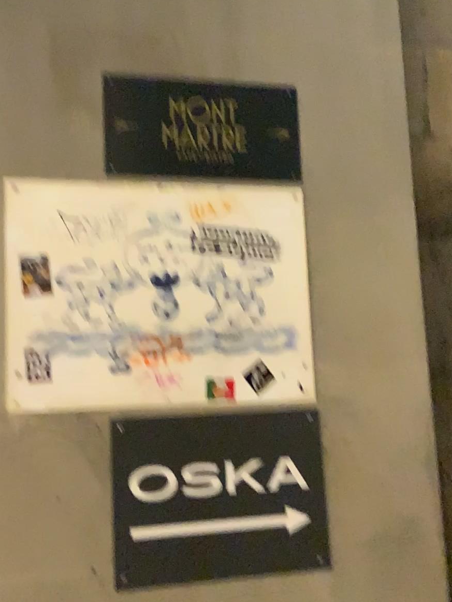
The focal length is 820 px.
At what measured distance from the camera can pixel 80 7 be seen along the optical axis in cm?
210

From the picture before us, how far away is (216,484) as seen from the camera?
209cm

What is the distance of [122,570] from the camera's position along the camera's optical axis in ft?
6.52

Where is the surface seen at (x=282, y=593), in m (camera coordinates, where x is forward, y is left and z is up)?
(2.12, -0.14, -0.73)

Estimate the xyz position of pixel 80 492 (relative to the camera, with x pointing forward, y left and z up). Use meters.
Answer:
(1.97, 0.35, -0.46)

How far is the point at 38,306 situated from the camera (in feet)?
6.50

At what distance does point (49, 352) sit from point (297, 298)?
0.67 meters

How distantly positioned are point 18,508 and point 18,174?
31.5 inches

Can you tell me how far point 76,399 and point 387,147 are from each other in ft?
3.70

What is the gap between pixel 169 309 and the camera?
2.09m

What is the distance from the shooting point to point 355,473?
7.30ft

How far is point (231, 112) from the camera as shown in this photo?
221 cm

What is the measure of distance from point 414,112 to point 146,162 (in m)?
0.91

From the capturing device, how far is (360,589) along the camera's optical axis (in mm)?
2189

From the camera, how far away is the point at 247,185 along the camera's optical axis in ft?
7.22

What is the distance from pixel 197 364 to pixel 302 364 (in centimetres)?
29

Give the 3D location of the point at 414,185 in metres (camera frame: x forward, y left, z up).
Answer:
(2.47, -0.56, 0.34)
